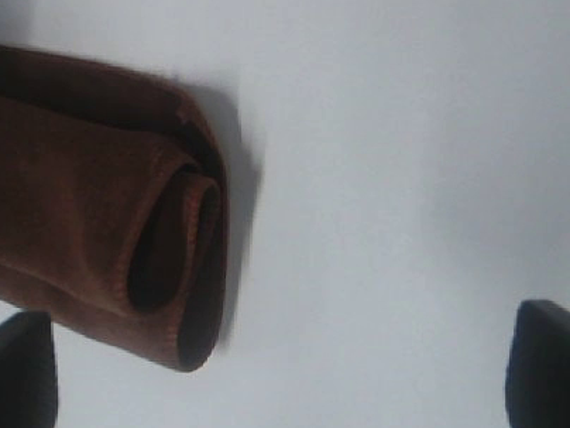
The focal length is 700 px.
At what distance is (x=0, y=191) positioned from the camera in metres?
0.247

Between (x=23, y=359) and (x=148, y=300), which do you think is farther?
(x=148, y=300)

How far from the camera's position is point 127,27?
0.258m

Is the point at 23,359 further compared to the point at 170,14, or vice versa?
the point at 170,14

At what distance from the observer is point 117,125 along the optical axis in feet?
0.825

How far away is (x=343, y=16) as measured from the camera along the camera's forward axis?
0.224 meters

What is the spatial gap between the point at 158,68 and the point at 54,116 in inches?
1.60

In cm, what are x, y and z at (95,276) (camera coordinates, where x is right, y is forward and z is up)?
(-6.1, 22.8, -2.0)

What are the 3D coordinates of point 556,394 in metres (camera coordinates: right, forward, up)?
(0.039, 0.105, -0.026)

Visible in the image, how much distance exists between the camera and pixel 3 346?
0.102 metres

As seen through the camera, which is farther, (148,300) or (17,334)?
(148,300)

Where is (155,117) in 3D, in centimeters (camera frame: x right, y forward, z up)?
(-4.5, 24.4, 3.4)

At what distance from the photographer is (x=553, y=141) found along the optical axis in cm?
20.3

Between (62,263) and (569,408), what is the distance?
176 mm

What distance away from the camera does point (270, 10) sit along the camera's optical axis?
235 millimetres

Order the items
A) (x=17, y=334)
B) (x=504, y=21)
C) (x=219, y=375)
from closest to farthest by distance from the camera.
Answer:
(x=17, y=334) → (x=504, y=21) → (x=219, y=375)

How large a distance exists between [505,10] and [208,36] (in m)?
0.100

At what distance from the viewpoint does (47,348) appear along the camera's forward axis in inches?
4.57

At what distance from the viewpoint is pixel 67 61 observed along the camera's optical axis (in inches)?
10.34

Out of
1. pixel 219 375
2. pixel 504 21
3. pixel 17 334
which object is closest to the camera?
pixel 17 334

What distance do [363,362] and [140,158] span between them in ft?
0.323

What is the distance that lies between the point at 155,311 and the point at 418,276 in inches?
3.33

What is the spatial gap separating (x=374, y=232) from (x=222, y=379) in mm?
80
